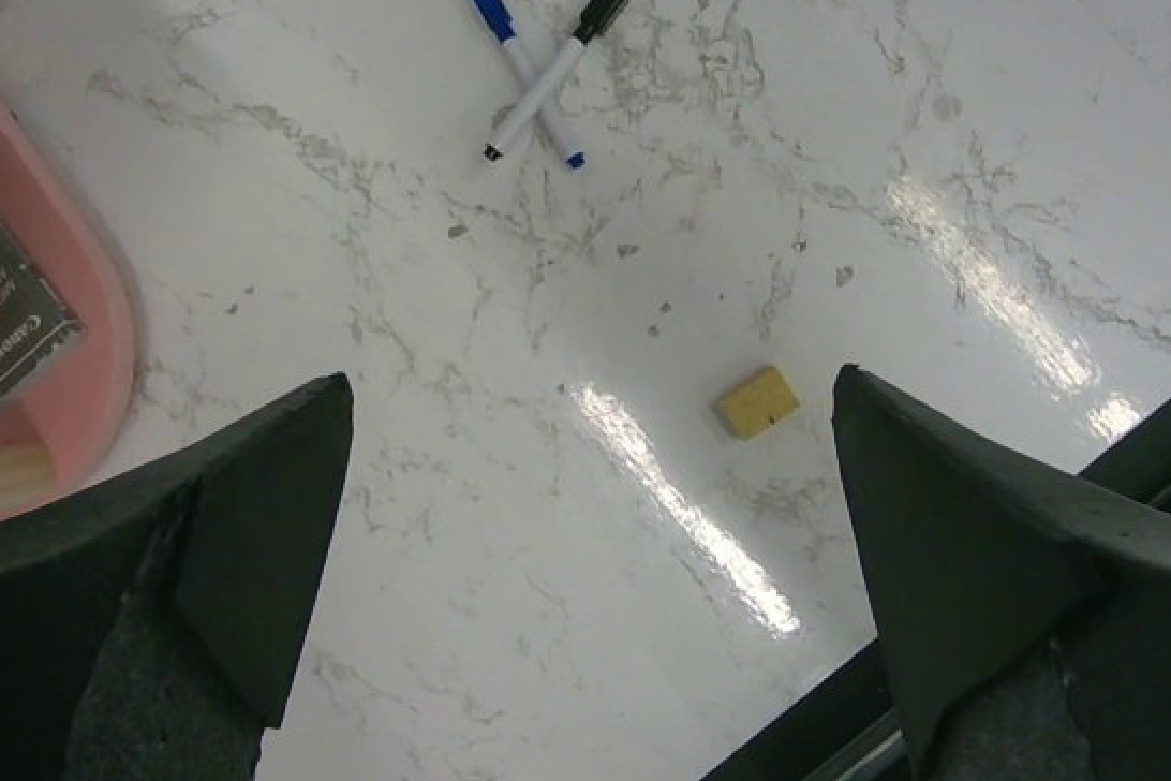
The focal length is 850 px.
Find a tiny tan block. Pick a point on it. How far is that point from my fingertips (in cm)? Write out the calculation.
Where the fingertips would meet: at (588, 389), depth ≈ 14.9 cm
Tiny tan block: at (764, 400), depth ≈ 39.2 cm
Forward = object depth - fingertip depth = 39.2 - 14.9 = 24.3 cm
Right of the fingertips ≈ 7.9 cm
Down from the fingertips ≈ 3.5 cm
Total distance = √(forward² + right² + down²) = √(24.3² + 7.9² + 3.5²) = 25.8 cm
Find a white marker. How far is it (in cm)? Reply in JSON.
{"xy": [601, 11], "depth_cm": 40.4}
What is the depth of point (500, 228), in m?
0.419
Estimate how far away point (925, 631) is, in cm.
10.8
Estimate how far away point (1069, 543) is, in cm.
7.5
